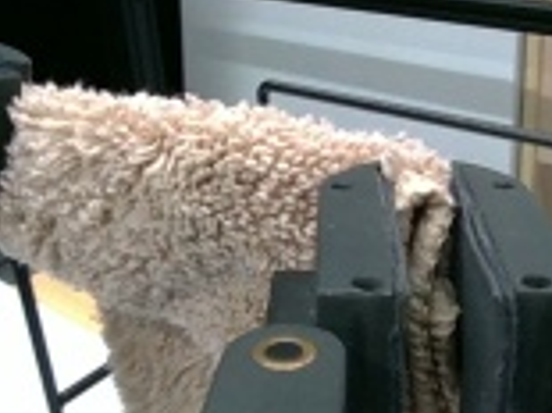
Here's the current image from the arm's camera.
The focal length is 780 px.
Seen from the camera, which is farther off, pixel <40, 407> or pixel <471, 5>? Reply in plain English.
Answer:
Pixel <471, 5> is further away.
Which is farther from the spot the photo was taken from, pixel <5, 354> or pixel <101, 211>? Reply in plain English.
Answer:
Probably pixel <5, 354>.
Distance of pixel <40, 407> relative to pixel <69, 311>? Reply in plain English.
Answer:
I'd say 10.1 cm.
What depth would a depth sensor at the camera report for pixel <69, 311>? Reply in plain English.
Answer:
It's 62.0 cm away.
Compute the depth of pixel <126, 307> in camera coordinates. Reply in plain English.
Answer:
Maybe 16.7 cm.
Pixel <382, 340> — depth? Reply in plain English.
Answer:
Roughly 7.5 cm from the viewpoint.
